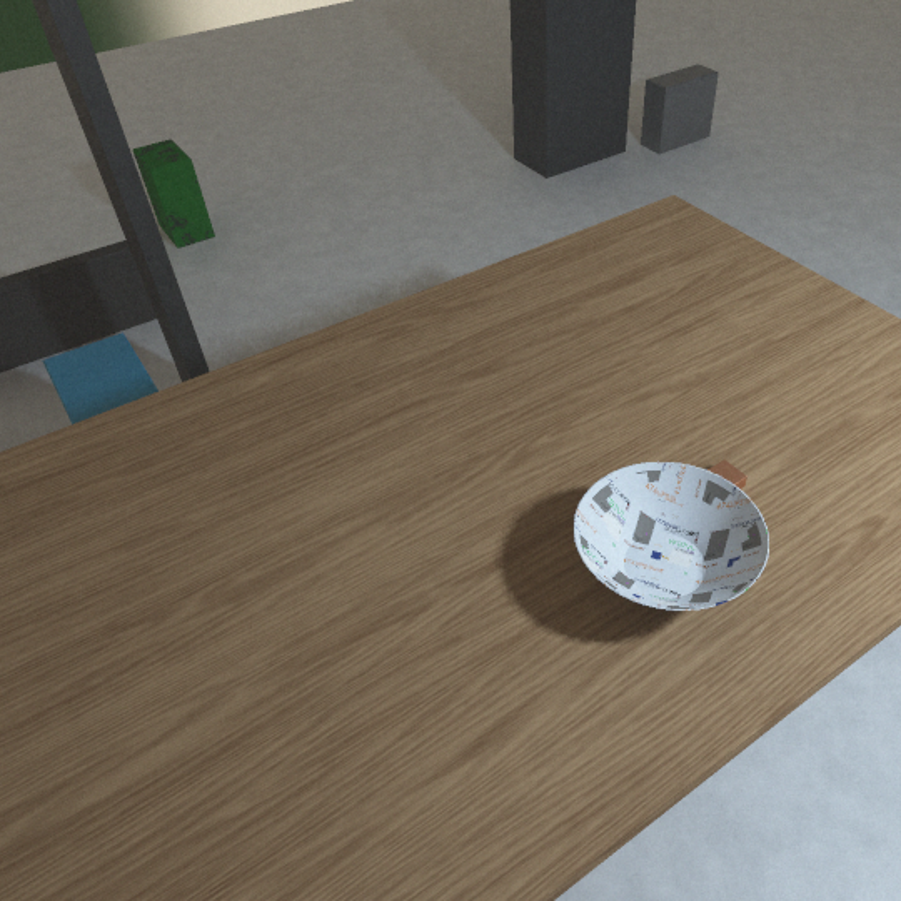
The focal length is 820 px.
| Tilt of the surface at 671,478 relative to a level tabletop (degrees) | 48 |
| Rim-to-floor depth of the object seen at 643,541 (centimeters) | 6.2 |
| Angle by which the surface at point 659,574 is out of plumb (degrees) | 90 |
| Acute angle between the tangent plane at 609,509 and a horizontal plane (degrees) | 46 |
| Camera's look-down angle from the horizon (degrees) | 44 |
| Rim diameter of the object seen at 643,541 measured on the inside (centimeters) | 21.5 |
